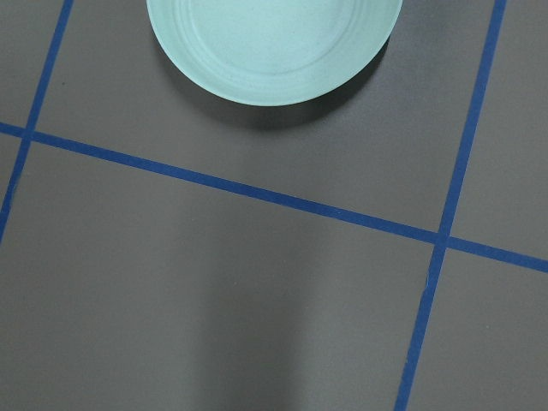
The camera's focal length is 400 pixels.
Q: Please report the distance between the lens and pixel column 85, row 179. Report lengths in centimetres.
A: 38.2
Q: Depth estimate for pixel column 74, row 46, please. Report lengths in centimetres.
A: 39.0
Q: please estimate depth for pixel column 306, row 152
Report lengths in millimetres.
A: 365
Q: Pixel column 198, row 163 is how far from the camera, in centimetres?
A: 37.3
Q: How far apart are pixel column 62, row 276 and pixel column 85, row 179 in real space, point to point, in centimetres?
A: 9.5
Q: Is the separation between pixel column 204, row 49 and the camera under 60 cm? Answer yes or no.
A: yes
